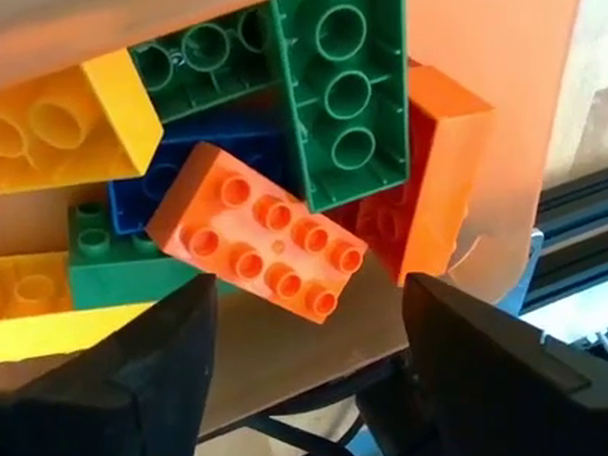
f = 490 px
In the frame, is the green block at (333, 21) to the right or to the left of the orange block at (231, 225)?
Right
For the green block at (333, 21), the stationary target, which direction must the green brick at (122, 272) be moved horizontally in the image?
Right
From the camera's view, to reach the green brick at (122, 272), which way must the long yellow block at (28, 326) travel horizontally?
Right
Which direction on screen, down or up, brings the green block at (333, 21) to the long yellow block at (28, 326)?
Down
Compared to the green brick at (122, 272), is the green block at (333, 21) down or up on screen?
Up
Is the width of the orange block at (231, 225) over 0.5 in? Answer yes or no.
Yes
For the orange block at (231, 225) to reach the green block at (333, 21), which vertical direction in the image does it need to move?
Up
